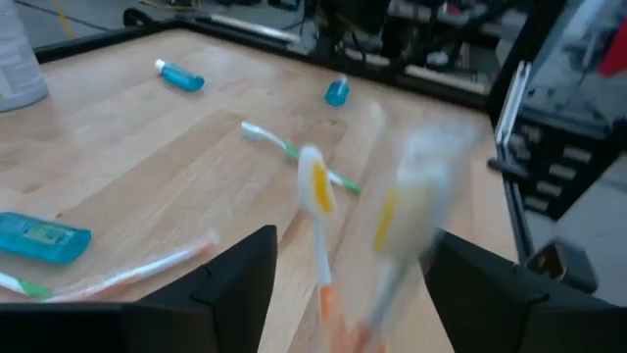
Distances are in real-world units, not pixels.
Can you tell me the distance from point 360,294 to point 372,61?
567 mm

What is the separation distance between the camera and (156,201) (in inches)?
12.51

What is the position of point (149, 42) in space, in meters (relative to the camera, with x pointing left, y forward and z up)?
(0.347, 0.654, 0.285)

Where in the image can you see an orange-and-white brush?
(313,210)

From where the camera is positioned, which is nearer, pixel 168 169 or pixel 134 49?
pixel 168 169

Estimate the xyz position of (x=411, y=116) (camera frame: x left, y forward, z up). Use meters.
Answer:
(-0.173, 0.571, 0.114)

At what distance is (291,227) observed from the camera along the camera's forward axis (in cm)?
31.8

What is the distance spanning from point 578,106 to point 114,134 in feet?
13.74

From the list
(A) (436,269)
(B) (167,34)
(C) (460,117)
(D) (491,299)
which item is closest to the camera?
(D) (491,299)

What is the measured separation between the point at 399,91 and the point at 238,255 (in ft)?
2.10

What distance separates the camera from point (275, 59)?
0.69 meters

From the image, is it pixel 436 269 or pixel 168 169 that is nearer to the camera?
pixel 436 269

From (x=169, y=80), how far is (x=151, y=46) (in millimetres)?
183

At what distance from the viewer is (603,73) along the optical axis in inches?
113.48

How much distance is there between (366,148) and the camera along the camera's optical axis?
1.511ft

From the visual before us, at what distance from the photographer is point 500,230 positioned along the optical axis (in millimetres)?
362

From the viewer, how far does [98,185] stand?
322mm

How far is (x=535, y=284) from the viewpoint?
0.06 meters
